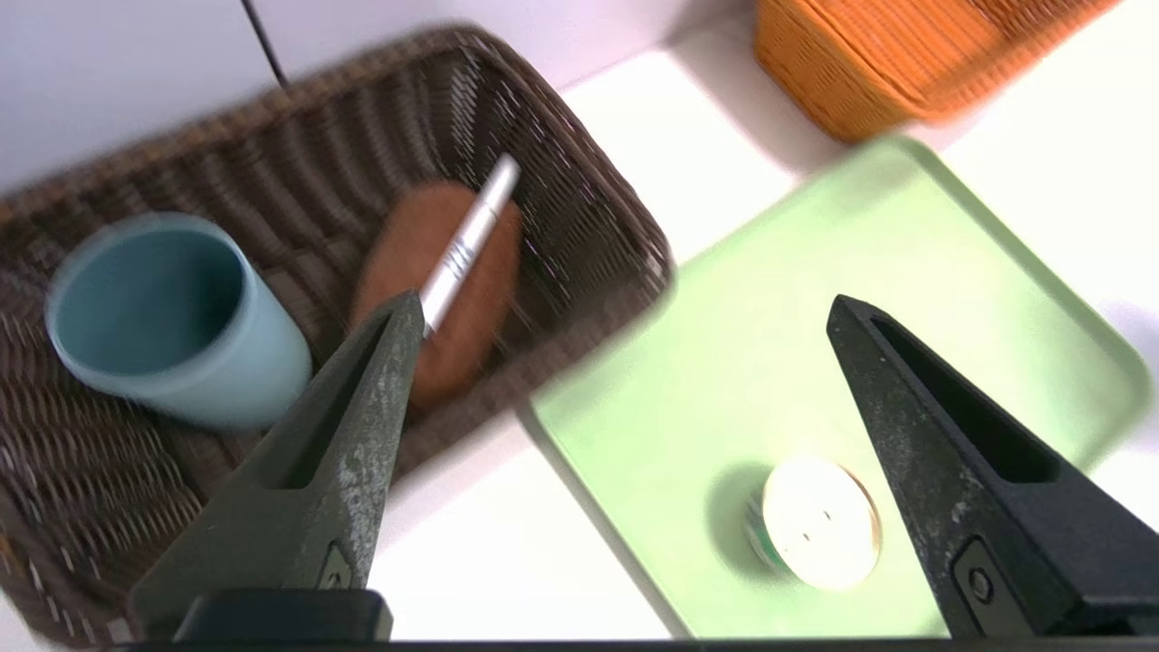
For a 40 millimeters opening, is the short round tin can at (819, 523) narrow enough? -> Nope
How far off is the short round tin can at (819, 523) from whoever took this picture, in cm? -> 31.8 centimeters
